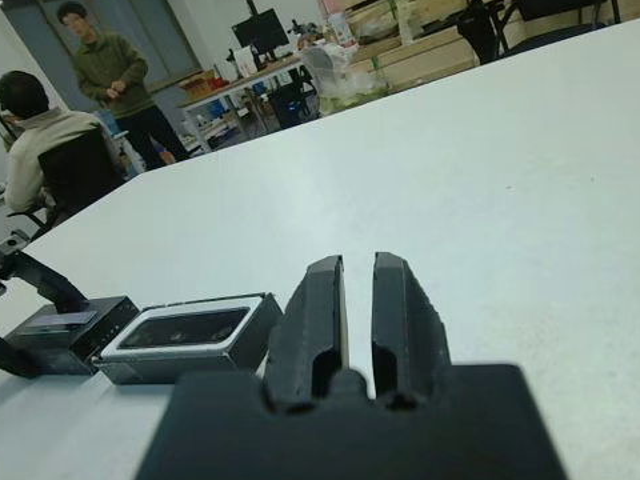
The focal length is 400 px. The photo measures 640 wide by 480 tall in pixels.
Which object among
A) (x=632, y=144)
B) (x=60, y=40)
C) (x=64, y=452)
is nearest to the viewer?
(x=64, y=452)

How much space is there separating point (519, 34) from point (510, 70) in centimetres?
196.5

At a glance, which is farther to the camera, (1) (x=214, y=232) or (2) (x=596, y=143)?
(1) (x=214, y=232)

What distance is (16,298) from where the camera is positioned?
0.513 metres

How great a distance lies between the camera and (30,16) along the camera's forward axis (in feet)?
12.271

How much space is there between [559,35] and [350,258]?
81.40 inches

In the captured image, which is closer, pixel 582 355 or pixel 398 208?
pixel 582 355

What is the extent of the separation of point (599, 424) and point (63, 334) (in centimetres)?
31.7

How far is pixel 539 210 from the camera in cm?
22.8

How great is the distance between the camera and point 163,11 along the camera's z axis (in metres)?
4.793

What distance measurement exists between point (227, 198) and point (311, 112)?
344.6 centimetres

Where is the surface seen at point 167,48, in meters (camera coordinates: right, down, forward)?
(-1.655, -2.080, 4.751)

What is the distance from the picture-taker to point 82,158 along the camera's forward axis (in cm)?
188.5

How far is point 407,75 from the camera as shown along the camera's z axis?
2458 millimetres

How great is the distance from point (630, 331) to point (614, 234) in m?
0.067

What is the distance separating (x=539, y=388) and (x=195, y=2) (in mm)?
5402

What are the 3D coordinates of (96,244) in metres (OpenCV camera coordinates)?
(-0.309, 0.008, 0.586)

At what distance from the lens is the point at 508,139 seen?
333mm

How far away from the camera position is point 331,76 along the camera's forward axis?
2.489 metres

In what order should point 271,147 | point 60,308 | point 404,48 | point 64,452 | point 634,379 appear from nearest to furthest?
1. point 634,379
2. point 64,452
3. point 60,308
4. point 271,147
5. point 404,48

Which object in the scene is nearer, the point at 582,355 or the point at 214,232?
the point at 582,355

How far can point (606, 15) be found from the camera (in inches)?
71.85

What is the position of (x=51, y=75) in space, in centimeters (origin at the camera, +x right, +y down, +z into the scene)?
(-231.7, -141.4, 379.7)
